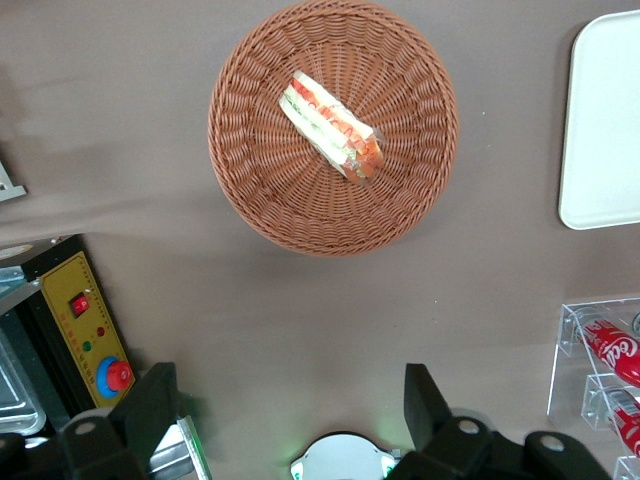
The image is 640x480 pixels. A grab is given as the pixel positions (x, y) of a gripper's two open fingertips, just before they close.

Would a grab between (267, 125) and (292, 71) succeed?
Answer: No

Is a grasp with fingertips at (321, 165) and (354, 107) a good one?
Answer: Yes

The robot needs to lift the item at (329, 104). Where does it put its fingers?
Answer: [[315, 154], [359, 107]]

